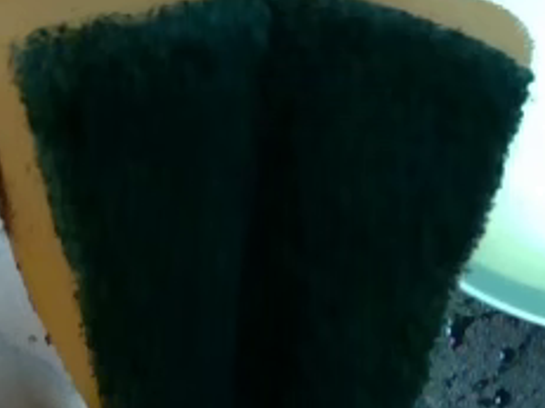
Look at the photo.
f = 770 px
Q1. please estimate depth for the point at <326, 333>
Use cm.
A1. 6.3 cm

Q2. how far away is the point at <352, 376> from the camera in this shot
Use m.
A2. 0.065 m

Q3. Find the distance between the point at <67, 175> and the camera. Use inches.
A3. 2.1 in

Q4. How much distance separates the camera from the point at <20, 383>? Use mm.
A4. 242 mm

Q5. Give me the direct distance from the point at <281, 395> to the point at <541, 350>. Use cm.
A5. 20.8 cm

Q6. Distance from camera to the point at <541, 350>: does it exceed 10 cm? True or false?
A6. true

